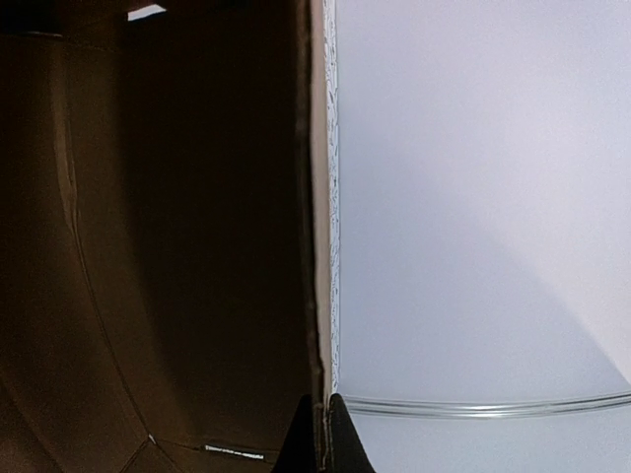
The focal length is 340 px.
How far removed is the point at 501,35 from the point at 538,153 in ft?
0.764

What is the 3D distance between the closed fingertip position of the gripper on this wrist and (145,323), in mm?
100

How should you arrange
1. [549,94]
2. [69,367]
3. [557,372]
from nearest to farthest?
[69,367], [549,94], [557,372]

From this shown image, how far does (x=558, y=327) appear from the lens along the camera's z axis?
2.010ft

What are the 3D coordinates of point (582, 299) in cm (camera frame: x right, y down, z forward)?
(59.4, 14.4, 58.1)

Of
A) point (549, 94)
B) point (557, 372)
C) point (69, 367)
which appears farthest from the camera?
point (557, 372)

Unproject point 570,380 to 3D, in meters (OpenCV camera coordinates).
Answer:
(0.654, 0.377, 0.639)

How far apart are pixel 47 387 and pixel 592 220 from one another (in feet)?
2.676

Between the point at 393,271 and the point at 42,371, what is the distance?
62.7 cm

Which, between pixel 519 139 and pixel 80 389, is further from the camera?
pixel 519 139

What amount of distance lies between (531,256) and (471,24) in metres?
0.469

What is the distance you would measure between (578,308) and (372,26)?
74.1cm

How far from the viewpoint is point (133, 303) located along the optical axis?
0.144 m

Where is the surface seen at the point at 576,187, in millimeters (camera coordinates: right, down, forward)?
(516, -93, 527)

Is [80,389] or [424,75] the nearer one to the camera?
[80,389]

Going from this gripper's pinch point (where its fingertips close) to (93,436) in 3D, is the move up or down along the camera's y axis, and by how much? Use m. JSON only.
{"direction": "down", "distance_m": 0.042}

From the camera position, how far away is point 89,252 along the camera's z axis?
0.136 meters

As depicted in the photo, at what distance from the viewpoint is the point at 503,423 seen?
0.664 meters

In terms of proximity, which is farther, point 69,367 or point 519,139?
point 519,139

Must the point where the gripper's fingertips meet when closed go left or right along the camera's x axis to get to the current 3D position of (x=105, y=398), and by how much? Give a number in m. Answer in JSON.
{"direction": "left", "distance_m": 0.103}

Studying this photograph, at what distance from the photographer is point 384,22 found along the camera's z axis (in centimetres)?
52.7

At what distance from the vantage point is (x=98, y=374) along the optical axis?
0.416ft

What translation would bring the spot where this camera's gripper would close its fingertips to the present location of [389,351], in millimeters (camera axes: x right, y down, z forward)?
(165, 213, 630)

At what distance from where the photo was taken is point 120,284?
0.142 metres

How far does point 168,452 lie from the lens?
0.451ft

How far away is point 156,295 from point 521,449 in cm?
83.9

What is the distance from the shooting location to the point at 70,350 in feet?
0.389
